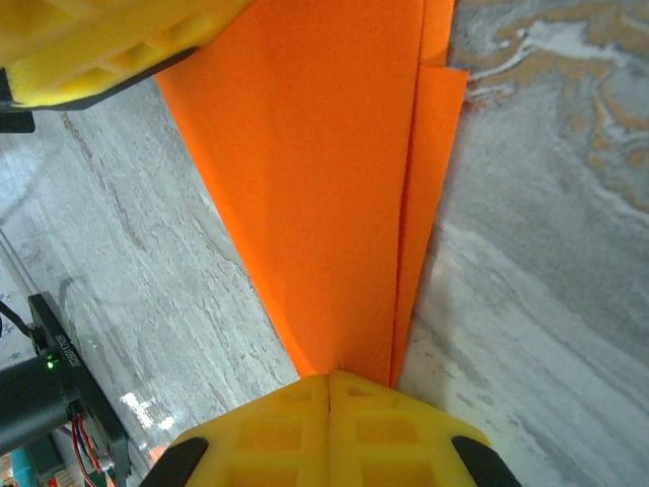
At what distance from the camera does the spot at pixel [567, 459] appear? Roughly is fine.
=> 6 cm
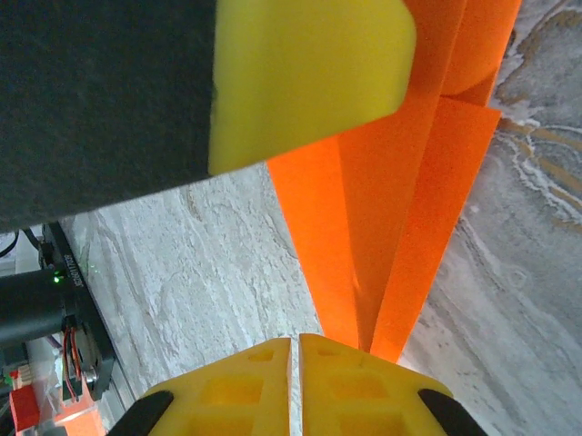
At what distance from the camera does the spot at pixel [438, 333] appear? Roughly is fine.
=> 9 cm
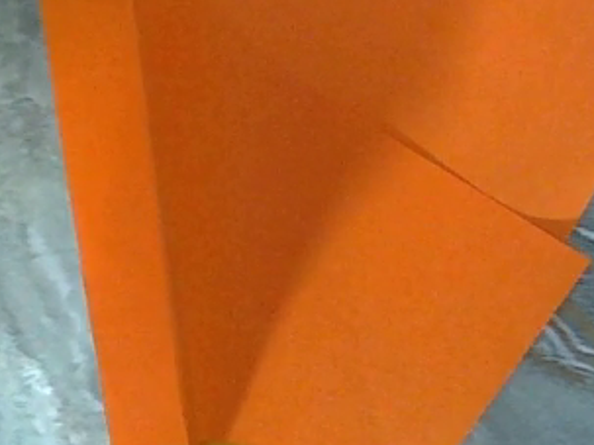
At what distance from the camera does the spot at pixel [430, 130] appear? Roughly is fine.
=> 11 cm
